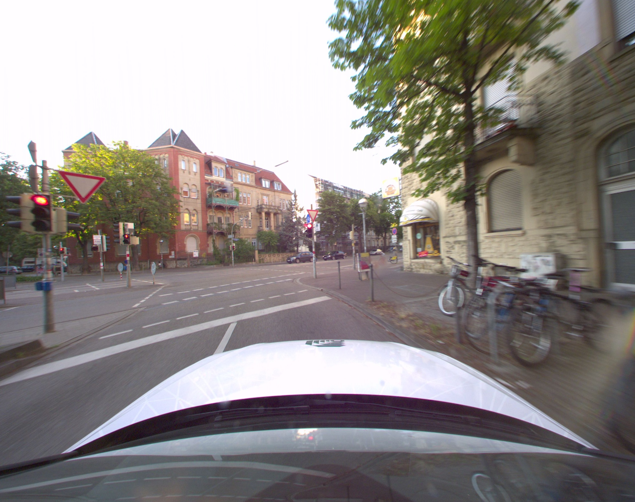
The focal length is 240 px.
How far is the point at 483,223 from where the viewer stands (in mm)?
8613

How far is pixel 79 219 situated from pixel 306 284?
116ft

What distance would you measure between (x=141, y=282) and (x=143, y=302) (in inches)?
370

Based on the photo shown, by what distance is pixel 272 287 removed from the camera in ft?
34.6

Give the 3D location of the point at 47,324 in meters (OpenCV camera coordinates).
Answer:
(-7.05, 1.90, 6.10)

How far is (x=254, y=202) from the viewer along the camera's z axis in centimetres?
4328

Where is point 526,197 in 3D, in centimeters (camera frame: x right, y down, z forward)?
(617, -155, 717)

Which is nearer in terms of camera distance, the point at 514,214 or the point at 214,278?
the point at 514,214

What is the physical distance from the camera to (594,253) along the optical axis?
5.74 meters

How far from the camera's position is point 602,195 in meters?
5.71

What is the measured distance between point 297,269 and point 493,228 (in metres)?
15.3

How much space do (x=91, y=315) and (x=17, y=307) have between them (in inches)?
184

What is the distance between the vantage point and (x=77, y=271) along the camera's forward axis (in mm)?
33050

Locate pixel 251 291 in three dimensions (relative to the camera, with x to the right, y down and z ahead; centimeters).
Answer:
(-287, 169, 974)

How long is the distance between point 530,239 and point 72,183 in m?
12.5

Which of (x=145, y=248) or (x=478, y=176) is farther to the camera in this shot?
(x=145, y=248)

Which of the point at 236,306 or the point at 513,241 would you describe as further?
the point at 513,241

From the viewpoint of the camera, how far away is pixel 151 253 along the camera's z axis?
33.5 metres

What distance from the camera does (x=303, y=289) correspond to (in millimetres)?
9704

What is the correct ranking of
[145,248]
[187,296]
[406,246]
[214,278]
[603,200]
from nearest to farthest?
[603,200] < [187,296] < [406,246] < [214,278] < [145,248]

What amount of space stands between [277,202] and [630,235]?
4598cm

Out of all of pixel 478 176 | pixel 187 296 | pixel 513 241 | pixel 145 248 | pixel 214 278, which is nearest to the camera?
pixel 478 176

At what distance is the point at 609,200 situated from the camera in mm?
5710
